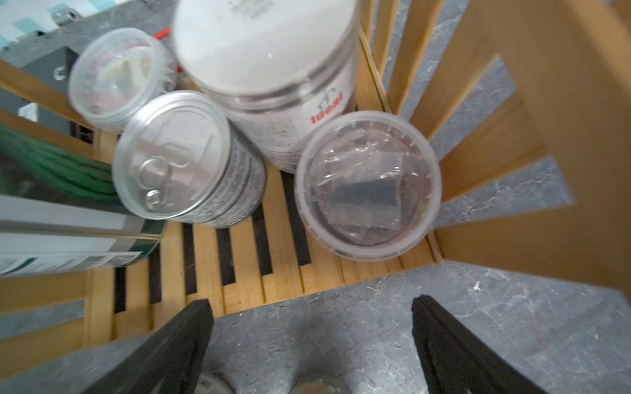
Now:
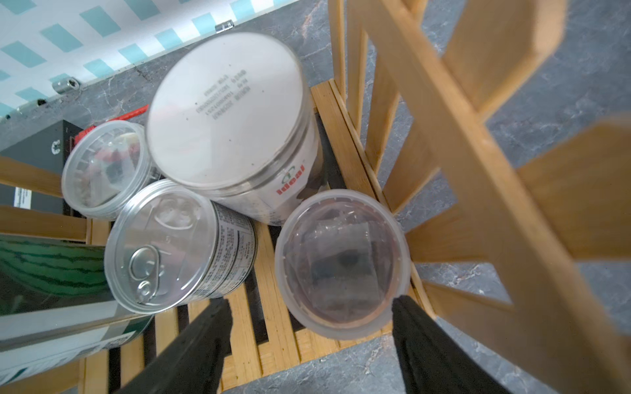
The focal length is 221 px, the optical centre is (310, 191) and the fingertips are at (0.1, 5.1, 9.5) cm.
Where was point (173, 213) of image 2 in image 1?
[185, 127]
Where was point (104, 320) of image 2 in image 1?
[111, 231]
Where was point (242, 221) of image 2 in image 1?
[254, 153]
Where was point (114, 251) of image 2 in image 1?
[123, 157]
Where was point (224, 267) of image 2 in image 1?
[234, 188]
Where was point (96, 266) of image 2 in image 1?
[104, 176]
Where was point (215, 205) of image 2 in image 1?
[231, 126]
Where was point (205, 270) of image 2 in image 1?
[215, 182]
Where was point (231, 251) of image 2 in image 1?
[242, 174]
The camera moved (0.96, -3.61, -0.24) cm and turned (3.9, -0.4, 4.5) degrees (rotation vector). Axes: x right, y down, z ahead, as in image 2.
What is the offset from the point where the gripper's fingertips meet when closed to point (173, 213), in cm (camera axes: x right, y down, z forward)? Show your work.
Match in image 1: (185, 127)
Lens distortion: small, but non-square pixels can throw off triangulation
Depth by eye ~ 14.3 cm
Right of the camera = (x - centre x) * depth / focal length = (173 - 310) * 14.3 / 221 = -8.9 cm
Down from the camera = (y - centre y) * depth / focal length = (213 - 191) * 14.3 / 221 = 1.4 cm
From the fingertips = (right, down, depth) - fingertips = (-8.9, 1.4, 14.3) - (0.1, 5.1, 9.5) = (-9.0, -3.7, 4.8) cm
If I closed now, would that point be between the fingertips? no
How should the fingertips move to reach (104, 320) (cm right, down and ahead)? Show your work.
Match in image 1: (111, 231)
Lens distortion: small, but non-square pixels can throw off triangulation
Depth by eye ~ 15.0 cm
Right of the camera ~ -14.1 cm
Down from the camera ~ 8.2 cm
From the fingertips = (right, down, depth) - fingertips = (-14.1, 8.2, 15.0) - (0.1, 5.1, 9.5) = (-14.2, 3.1, 5.5) cm
If I closed now, would that point be between the fingertips? no
